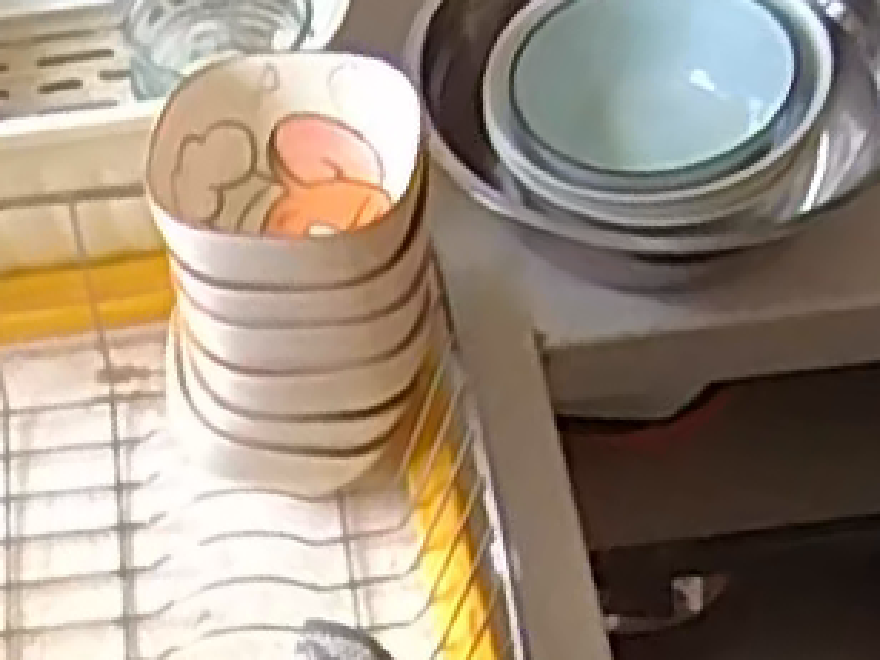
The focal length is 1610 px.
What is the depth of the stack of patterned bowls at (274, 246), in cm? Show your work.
Endpoints: (277, 54), (313, 495)
True size ≈ 17.0 cm
Apparent size = sqrt((313 - 277)^2 + (495 - 54)^2) = 442 px
Distance from the camera = focal length * true size / apparent size = 1610 * 17.0 / 442 = 61.9 cm
